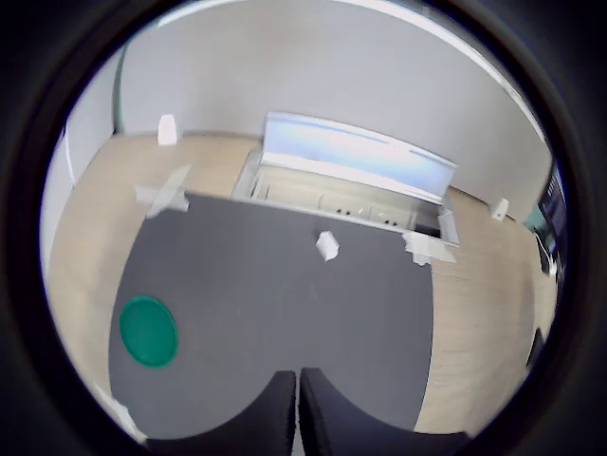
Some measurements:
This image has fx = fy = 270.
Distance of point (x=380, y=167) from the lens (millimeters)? 393 mm
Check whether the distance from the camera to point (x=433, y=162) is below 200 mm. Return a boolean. false
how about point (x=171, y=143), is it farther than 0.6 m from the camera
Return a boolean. false
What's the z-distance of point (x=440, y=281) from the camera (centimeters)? 31.8 cm
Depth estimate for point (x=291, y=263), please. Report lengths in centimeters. 30.0 cm
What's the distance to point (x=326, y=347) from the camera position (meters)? 0.251 m
